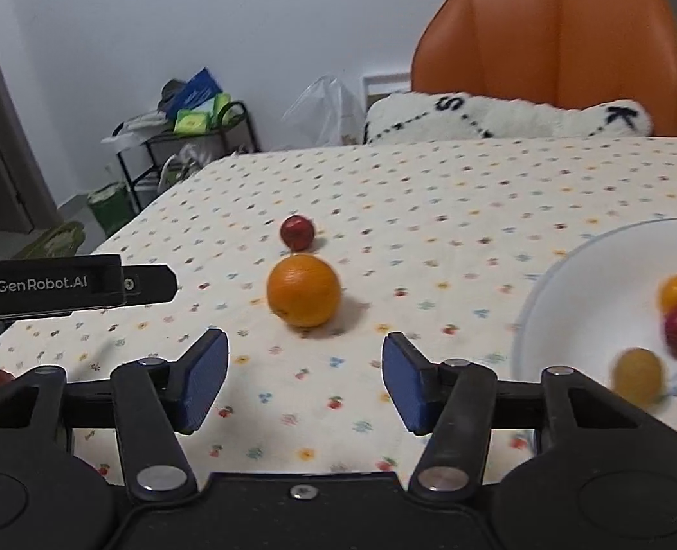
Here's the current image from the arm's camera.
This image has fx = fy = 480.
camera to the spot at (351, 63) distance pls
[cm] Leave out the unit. 165.0
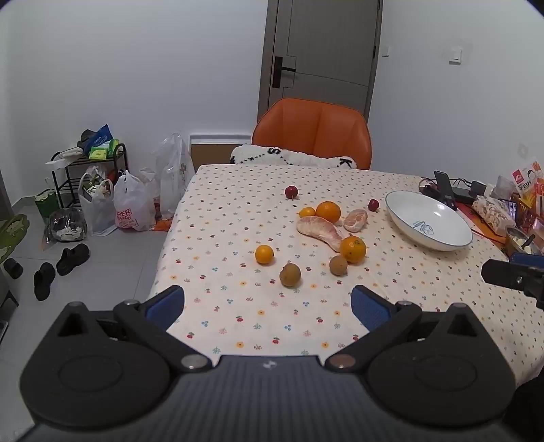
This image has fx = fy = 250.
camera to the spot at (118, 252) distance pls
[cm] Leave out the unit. 137.9
